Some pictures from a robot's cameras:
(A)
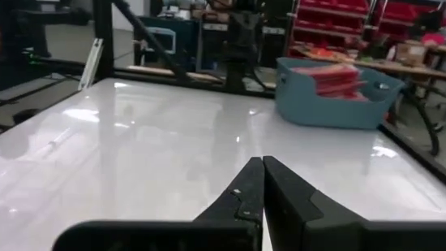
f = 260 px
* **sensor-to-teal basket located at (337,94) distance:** 23.1 inches
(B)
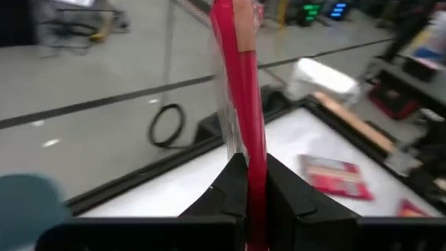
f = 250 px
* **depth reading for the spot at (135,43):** 93.1 inches
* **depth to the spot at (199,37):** 113.7 inches
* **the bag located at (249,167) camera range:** 3.3 inches
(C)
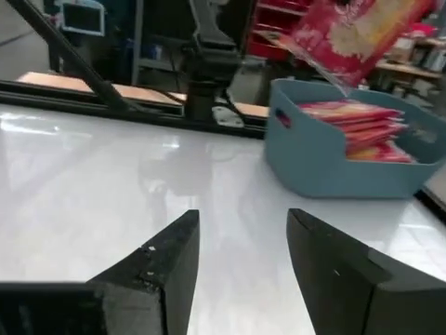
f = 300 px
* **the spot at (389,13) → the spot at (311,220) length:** 13.0 inches
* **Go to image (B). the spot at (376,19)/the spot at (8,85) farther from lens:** The spot at (376,19)
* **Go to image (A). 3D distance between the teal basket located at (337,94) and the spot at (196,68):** 100.7 inches
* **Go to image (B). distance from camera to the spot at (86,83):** 69.7 inches
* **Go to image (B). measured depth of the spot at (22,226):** 11.0 inches
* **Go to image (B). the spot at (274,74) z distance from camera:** 109.6 inches
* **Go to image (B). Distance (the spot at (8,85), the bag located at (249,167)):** 77.7 inches
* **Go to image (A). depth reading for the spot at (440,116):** 129.3 inches
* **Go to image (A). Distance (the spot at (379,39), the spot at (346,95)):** 134.5 inches
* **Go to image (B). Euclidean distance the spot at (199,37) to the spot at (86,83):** 58.6 inches
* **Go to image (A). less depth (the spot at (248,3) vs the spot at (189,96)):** The spot at (248,3)
